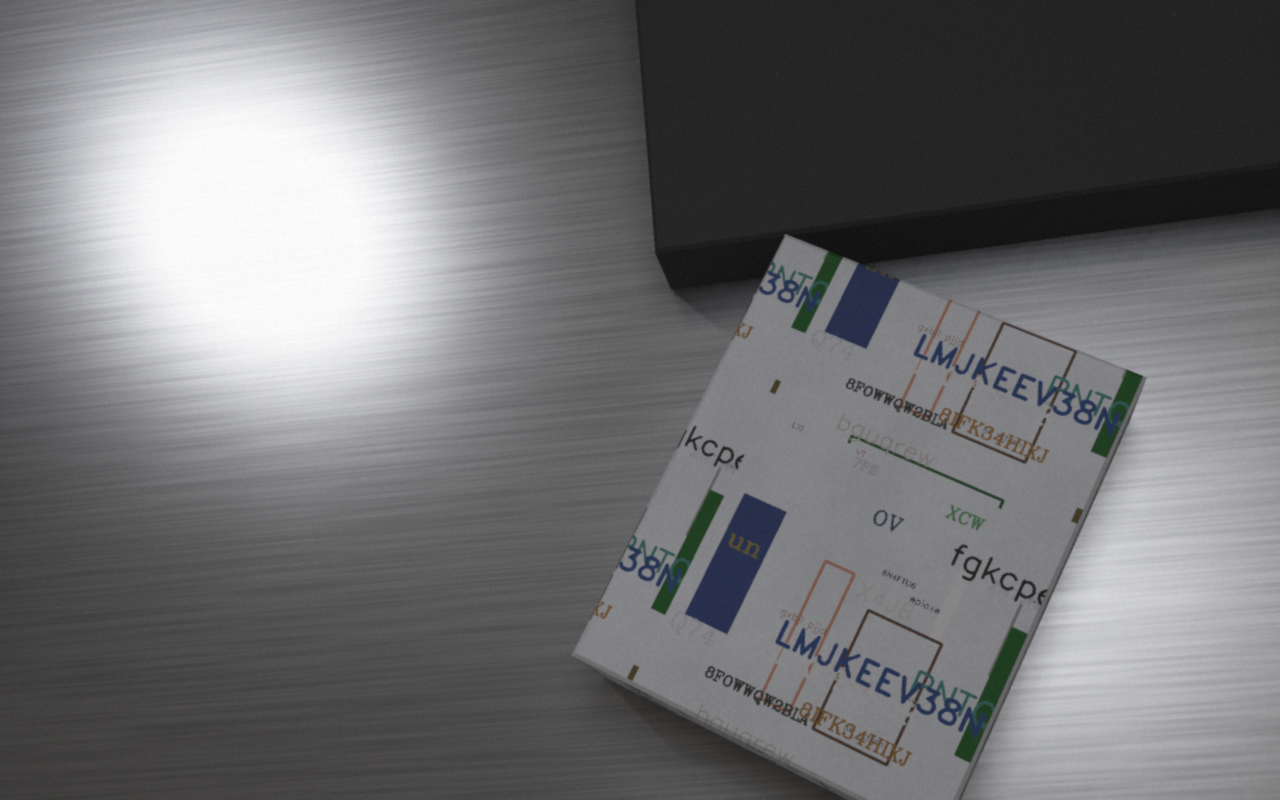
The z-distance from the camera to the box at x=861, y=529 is 303 mm.
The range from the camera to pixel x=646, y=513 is 312 mm.
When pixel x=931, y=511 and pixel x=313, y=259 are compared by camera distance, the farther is pixel x=313, y=259.
